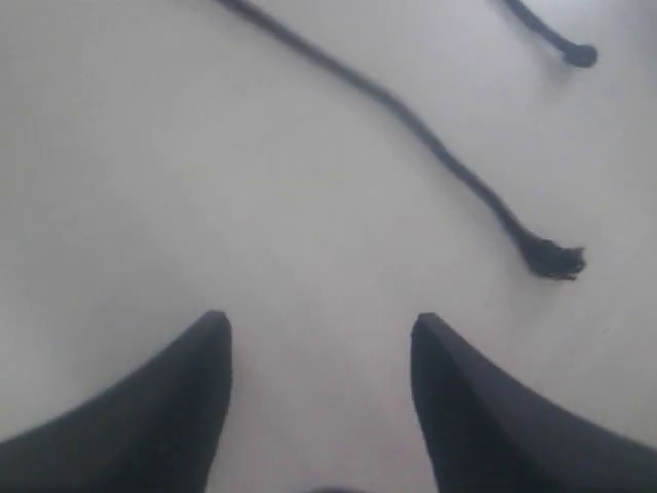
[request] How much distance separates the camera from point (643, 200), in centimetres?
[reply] 33.4 cm
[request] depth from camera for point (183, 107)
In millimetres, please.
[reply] 234 mm
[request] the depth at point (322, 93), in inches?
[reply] 10.4 in
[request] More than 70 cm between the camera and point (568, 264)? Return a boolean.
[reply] False
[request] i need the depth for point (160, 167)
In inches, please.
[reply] 8.7 in
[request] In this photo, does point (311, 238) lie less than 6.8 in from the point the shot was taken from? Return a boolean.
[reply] False
